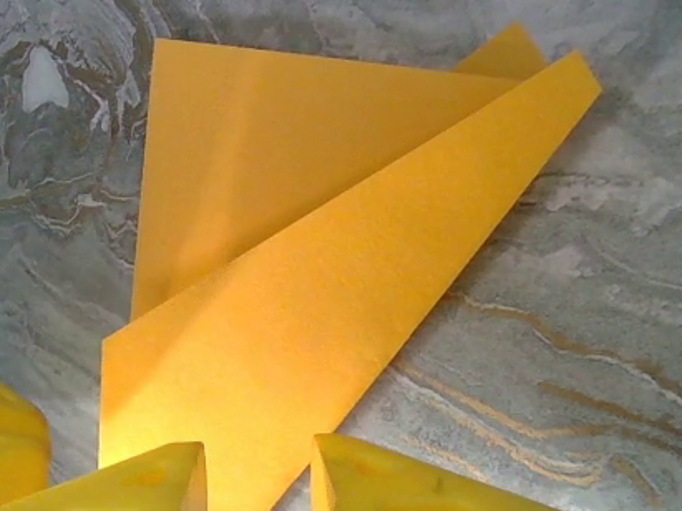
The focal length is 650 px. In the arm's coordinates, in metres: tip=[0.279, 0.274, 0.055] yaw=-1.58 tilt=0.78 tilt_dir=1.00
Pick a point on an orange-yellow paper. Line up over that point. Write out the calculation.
Orange-yellow paper: at (289, 335)
Going straight down, the gripper lands at: (388, 400)
Gap right in the image ≈ -0.014 m
Gap up in the image ≈ 0.013 m
Image right, in the arm's axes = (cos(yaw), sin(yaw)) = (cos(-1.58), sin(-1.58)) = (-0.009, -1.000)
Image up, in the arm's axes = (-sin(yaw), cos(yaw)) = (1.000, -0.009)
Move = gap right × image right + gap up × image up = -0.014 × (-0.009, -1.000) + 0.013 × (1.000, -0.009) = (0.013, 0.014) m
Goal = tip + move = (0.279, 0.274) + (0.013, 0.014) = (0.292, 0.288) m
Distance to move = √(0.013² + 0.014²) = 0.019 m
Lined up to begin with (within 0.02 m)? 0.019 < 0.02, so yes
